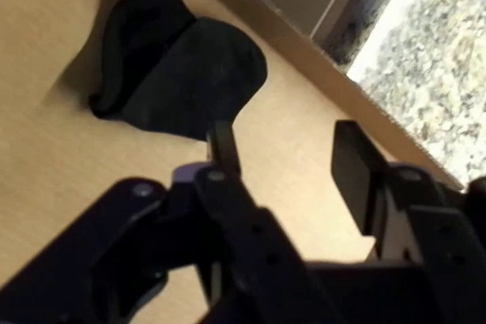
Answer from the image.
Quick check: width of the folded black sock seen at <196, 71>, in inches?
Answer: approximately 3.2 inches
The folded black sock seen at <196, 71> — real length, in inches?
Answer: approximately 4.7 inches
